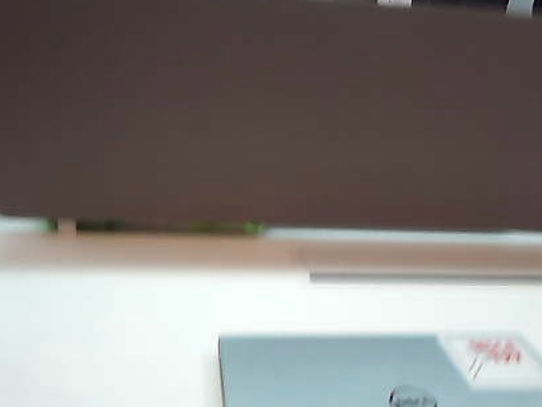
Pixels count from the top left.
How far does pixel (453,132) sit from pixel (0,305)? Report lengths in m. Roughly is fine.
Close to 0.62m.
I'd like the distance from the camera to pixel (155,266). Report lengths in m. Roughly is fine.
Estimated at 0.76m.
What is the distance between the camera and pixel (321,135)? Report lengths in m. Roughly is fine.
Around 0.83m.
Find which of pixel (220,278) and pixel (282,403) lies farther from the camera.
Pixel (220,278) is more distant.
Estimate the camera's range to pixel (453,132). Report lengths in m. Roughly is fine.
Estimated at 0.85m.
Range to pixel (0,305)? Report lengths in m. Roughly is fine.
Its depth is about 0.65m.
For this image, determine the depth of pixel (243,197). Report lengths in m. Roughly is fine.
It's roughly 0.85m from the lens.
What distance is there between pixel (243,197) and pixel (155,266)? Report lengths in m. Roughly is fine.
About 0.17m, straight-line.
